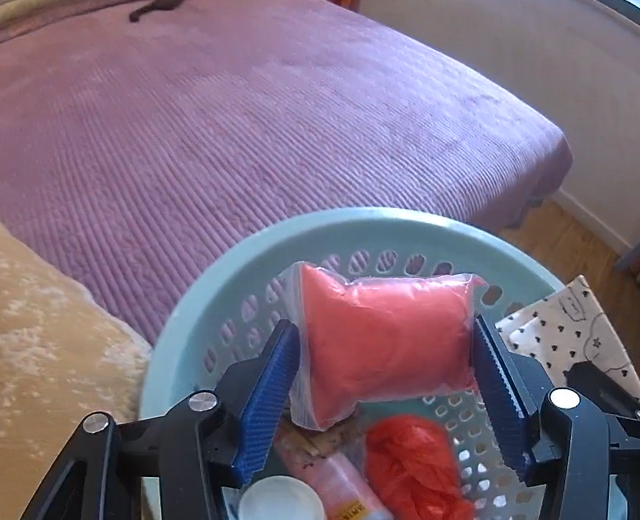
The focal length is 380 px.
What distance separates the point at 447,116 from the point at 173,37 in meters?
0.694

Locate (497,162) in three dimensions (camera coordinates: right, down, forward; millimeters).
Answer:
(324, -180, 638)

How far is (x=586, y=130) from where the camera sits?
1231 millimetres

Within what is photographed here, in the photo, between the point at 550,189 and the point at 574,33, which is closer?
the point at 550,189

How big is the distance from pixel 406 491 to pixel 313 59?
82.9 centimetres

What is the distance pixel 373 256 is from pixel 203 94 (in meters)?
0.525

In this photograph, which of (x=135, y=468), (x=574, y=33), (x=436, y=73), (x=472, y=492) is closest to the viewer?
(x=135, y=468)

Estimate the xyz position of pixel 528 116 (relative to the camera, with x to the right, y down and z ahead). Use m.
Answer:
(0.524, -0.367, 0.823)

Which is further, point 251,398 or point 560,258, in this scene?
point 560,258

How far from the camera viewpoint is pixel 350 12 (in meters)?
1.148

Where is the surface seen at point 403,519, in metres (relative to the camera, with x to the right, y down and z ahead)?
(0.052, 0.195, 0.234)

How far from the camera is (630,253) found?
1202 millimetres

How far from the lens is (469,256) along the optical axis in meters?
0.241

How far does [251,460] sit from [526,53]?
1.743 meters

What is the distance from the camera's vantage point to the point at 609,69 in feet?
3.386

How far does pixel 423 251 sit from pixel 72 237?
38.6 centimetres

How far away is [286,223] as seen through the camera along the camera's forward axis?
0.684 feet

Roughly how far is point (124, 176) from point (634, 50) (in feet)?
5.385

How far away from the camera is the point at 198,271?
0.382 metres

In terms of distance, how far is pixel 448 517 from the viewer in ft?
0.756

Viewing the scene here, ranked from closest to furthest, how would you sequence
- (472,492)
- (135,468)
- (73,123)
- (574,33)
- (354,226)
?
(135,468)
(354,226)
(472,492)
(73,123)
(574,33)

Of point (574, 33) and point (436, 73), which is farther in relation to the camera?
point (574, 33)

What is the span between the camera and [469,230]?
0.232m
